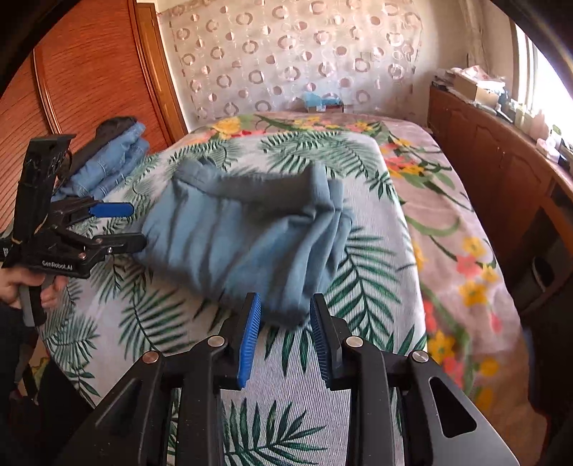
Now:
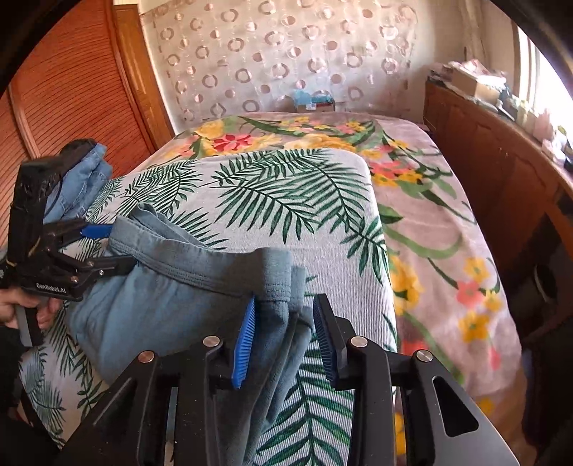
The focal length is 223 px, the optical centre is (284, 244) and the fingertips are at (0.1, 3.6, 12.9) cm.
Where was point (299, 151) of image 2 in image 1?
[324, 133]
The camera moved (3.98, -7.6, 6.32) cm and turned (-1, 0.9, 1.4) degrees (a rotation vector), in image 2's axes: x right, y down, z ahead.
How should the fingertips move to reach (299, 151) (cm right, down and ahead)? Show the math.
Match in image 1: (324, 133)
Lens distortion: too large to triangulate
Depth by eye ≈ 29.1 cm
Right of the camera ≈ 2.1 cm
Down from the camera ≈ -13.0 cm
Offset = (right, down, depth) - fingertips = (2.1, -13.0, 29.1) - (0.1, 3.6, 12.9) = (2.0, -16.6, 16.2) cm
Between the fingers? no
